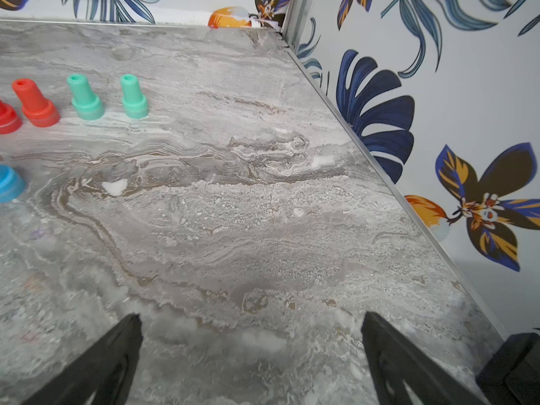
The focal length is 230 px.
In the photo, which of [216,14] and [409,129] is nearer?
[409,129]

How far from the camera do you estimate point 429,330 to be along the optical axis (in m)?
0.204

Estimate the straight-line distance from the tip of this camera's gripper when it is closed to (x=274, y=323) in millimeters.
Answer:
90

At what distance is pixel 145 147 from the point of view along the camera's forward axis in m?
0.233

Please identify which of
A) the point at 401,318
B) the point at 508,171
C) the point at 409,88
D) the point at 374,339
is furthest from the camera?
the point at 409,88

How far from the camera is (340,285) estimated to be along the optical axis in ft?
0.675

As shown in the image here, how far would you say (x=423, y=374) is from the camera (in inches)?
2.68

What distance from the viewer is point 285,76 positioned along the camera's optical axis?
37.1cm

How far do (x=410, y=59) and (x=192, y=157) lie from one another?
0.304 meters

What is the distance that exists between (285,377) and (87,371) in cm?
13.4

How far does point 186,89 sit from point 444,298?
36.5 cm

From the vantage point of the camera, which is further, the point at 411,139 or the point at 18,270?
the point at 411,139

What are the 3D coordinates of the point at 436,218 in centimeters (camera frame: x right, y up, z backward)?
(22.2, -1.9, -32.2)

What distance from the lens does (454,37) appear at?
10.38 inches

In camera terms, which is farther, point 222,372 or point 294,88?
point 294,88

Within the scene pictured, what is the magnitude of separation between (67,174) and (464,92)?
0.420 metres

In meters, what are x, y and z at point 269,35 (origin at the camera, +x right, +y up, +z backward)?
(-0.003, 0.306, -0.441)

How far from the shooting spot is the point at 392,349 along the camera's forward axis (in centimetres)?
8.0

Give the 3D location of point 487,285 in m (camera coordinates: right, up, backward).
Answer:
(0.253, -0.091, -0.287)

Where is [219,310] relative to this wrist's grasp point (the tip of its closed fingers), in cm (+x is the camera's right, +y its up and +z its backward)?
(-3.3, -2.8, -7.6)

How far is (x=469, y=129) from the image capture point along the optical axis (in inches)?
10.64

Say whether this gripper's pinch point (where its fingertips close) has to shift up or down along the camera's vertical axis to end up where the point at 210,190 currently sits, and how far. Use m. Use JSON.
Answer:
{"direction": "up", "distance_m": 0.060}

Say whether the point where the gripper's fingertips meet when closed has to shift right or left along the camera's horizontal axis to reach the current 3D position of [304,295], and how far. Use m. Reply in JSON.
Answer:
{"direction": "right", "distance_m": 0.034}

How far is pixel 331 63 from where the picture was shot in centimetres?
42.6

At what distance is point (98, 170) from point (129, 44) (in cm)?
23.5

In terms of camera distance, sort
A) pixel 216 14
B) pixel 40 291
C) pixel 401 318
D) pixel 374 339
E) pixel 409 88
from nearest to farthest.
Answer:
pixel 374 339 → pixel 40 291 → pixel 401 318 → pixel 409 88 → pixel 216 14

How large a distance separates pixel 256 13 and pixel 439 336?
0.576 m
